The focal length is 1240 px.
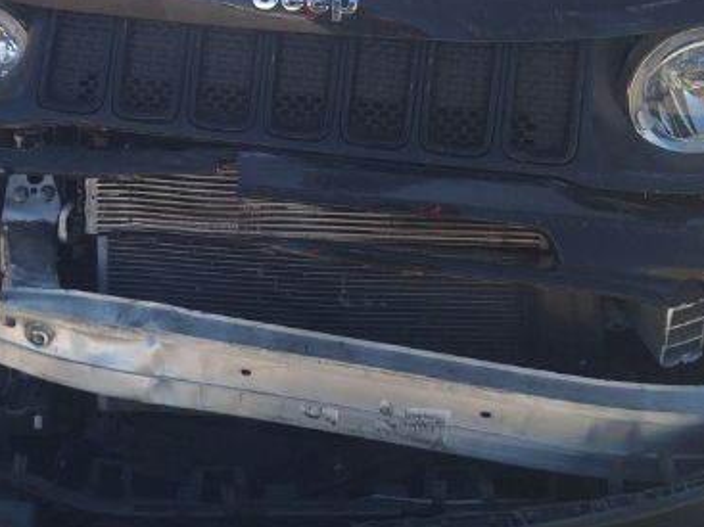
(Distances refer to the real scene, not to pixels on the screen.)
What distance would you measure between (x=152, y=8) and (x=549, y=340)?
0.97 m

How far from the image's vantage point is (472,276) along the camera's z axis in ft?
7.20

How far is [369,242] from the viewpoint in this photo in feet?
7.33

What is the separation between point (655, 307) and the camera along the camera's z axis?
2.28m

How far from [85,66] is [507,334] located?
0.94 meters

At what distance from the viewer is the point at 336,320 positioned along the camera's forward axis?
93.2 inches

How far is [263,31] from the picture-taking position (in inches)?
85.6

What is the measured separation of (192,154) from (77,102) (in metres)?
0.23

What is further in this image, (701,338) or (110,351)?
(701,338)

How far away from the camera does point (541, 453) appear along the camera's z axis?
2149 mm

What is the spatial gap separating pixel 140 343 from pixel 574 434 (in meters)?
0.72

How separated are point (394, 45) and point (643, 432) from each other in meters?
0.78

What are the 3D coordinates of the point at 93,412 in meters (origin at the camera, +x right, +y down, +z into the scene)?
(-0.50, 0.29, 2.40)

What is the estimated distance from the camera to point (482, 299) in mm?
2383

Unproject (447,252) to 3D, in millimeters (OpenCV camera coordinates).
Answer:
(171, -23, 2271)

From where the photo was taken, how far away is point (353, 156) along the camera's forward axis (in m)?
2.19

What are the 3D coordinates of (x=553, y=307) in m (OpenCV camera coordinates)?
(0.37, 0.08, 2.37)

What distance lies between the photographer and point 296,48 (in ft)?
7.23

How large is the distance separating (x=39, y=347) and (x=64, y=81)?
48cm
